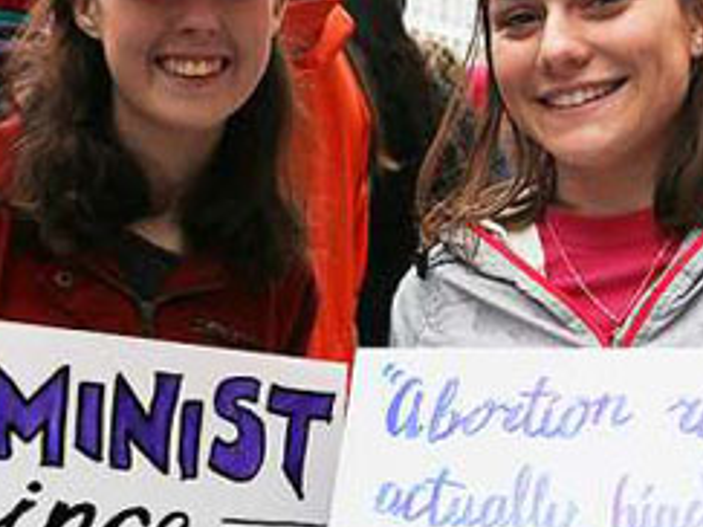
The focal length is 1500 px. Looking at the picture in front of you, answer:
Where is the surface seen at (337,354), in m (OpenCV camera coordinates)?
(-0.03, 0.19, 3.06)

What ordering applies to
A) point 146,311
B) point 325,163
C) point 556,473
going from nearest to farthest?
point 556,473, point 146,311, point 325,163

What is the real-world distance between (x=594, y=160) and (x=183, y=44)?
23.6 inches

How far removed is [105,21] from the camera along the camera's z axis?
2.12 m

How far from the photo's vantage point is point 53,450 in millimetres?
1872

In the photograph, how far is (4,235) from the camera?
206 centimetres

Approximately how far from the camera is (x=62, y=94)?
7.11 ft

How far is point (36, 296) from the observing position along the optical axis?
6.76 ft

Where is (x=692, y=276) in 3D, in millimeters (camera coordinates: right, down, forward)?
(413, 16, 1831)

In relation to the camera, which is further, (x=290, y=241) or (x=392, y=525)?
(x=290, y=241)

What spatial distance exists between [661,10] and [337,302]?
158cm

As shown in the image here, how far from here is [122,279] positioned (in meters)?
2.09

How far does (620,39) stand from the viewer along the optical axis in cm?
188

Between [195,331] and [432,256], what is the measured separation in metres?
0.36

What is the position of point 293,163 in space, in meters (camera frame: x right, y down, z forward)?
(-0.09, -0.16, 2.41)

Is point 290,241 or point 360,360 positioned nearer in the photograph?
point 360,360

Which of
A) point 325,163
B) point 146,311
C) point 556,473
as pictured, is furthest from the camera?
point 325,163

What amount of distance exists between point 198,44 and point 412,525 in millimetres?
749

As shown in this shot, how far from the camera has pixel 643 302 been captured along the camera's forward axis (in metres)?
1.85

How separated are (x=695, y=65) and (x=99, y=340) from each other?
0.87 m

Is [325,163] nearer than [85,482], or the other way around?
[85,482]

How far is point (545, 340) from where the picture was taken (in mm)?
1893

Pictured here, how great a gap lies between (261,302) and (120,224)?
0.82ft
